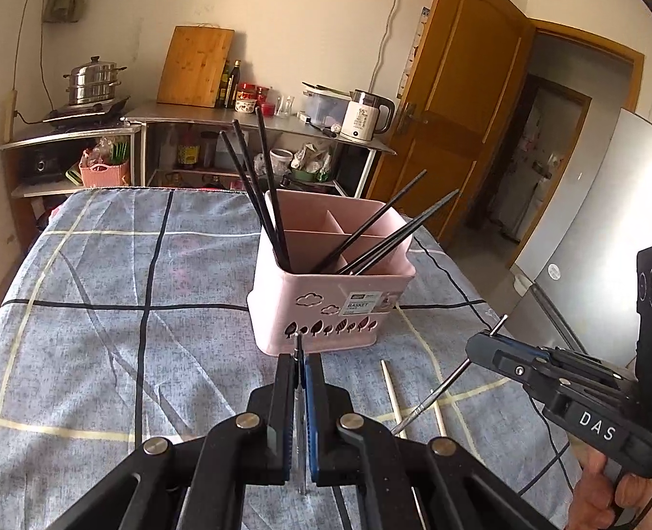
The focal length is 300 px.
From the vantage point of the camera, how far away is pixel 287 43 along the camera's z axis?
123.5 centimetres

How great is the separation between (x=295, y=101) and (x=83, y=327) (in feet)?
5.12

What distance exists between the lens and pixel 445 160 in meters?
1.57

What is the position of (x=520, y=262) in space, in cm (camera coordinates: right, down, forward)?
(196.0, -5.7, 251.3)

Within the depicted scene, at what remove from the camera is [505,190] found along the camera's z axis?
306.8cm

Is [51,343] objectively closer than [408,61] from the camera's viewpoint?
Yes

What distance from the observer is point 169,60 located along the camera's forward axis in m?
1.06

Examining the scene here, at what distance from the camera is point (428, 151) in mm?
1497

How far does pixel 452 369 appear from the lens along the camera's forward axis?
34.5 cm

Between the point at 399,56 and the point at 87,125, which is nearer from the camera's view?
the point at 87,125

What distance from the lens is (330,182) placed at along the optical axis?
1.67m

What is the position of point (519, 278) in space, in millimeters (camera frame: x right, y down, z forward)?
(1818, 94, 2351)

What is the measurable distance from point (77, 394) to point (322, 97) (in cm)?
146.6

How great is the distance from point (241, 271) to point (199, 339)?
0.12 metres

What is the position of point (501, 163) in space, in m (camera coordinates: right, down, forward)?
(1.984, -1.156, 2.777)

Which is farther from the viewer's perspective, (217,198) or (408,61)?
(408,61)

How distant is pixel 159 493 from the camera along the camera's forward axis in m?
0.04

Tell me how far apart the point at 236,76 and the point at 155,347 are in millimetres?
1459

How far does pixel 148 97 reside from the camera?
116.2 cm

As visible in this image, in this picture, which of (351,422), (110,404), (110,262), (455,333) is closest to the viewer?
(351,422)

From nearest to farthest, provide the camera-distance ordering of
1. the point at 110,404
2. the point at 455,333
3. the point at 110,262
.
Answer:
the point at 110,404, the point at 110,262, the point at 455,333

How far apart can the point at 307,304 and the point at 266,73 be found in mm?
1509

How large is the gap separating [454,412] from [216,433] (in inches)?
12.46
